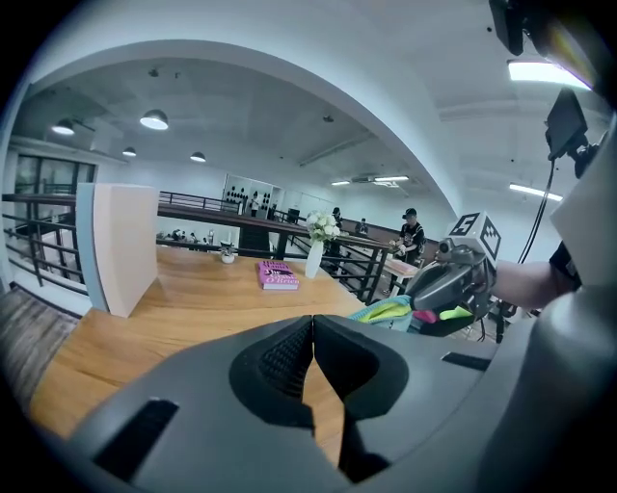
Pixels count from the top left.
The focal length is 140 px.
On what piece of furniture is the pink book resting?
On the wooden table.
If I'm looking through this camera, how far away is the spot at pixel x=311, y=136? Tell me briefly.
3.59 meters or so.
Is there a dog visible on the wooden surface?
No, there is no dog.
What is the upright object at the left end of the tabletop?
It is a tall, pale panel-like or box-like object with a light blue side.
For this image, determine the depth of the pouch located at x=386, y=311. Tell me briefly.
The pouch located at x=386, y=311 sits about 0.17 meters away.
